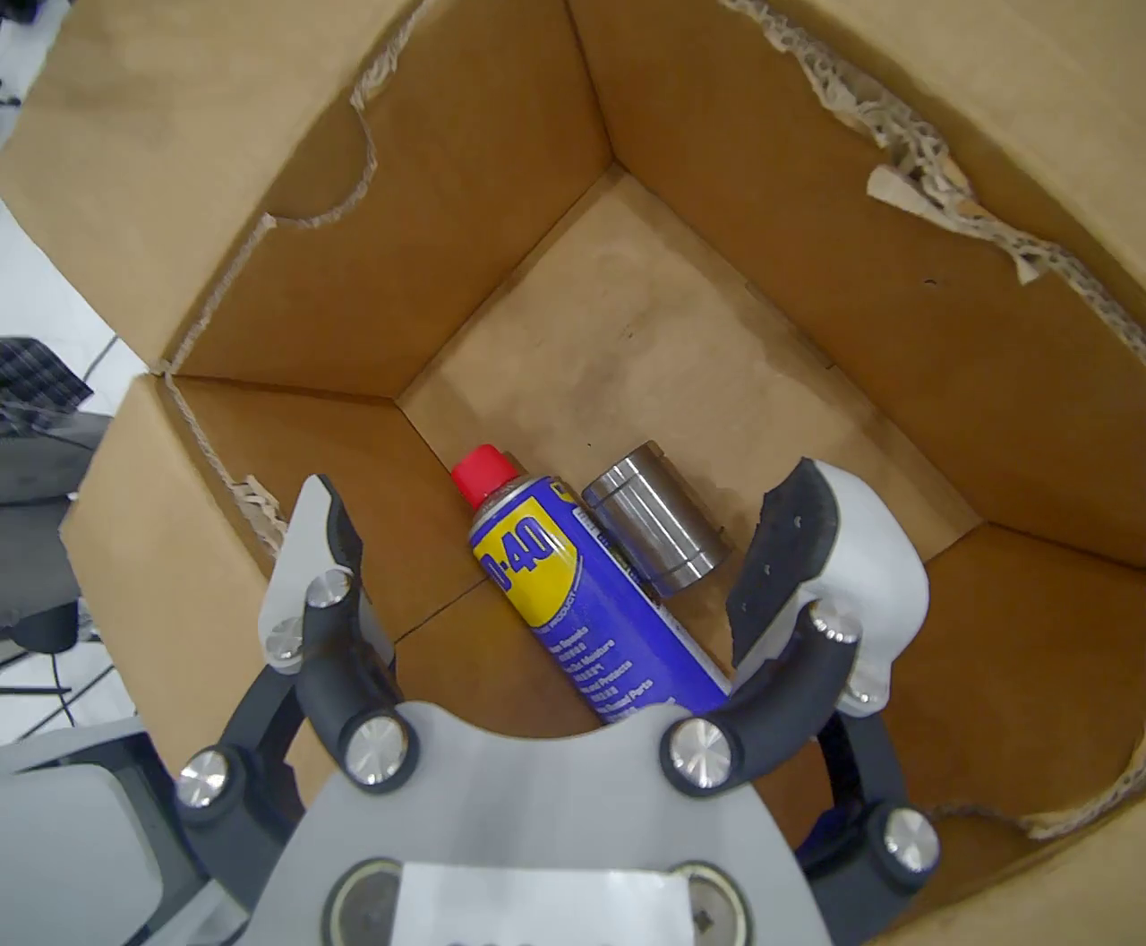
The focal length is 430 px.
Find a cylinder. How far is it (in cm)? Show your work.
Position in the image: (642, 503)
Edge pixels: (614, 465), (697, 579)
Size in the image = √((697 − 614)² + (579 − 465)²) = 141 px
Real size ≈ 6.9 cm
Distance = focal length × real size / size in the image = 430 × 6.9 / 141 = 21.0 cm
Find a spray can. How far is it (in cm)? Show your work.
Position in the image: (614, 641)
Edge pixels: (533, 630), (620, 558)
Size in the image = √((620 − 533)² + (630 − 558)²) = 113 px
Real size ≈ 5.9 cm
Distance = focal length × real size / size in the image = 430 × 5.9 / 113 = 22.5 cm
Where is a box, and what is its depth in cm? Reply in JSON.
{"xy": [383, 237], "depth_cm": 18.5}
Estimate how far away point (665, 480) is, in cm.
21.6
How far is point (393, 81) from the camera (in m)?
0.137
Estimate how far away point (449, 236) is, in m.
0.210
